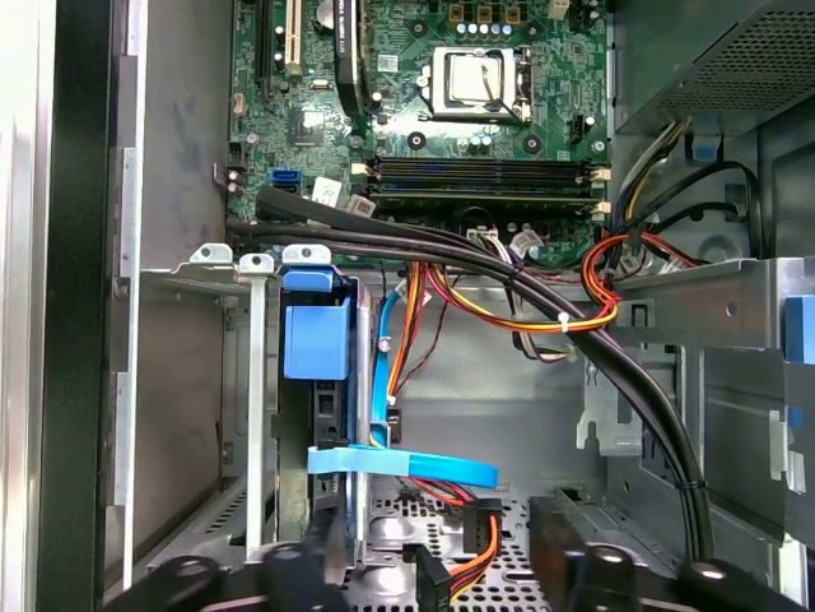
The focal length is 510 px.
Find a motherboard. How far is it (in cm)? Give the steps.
Location: (453, 115)
Edge pixels: (231, 132), (606, 132)
Size in pixels = 606 - 231 = 375 px
Real size ≈ 24.6 cm
Depth = focal length · real size / size in pixels = 510 · 24.6 / 375 = 33.5 cm
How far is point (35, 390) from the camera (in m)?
0.162
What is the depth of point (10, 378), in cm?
16.1
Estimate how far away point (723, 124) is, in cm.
32.0
